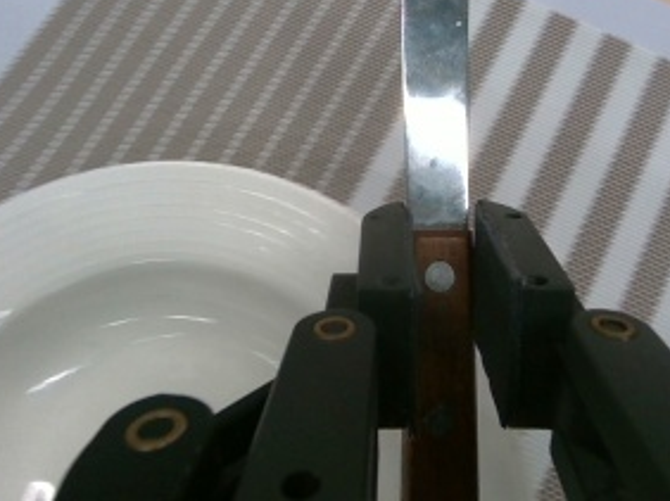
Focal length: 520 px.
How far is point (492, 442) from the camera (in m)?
0.138
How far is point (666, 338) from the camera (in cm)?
17.5
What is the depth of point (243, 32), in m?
0.209
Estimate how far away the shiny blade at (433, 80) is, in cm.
9.4
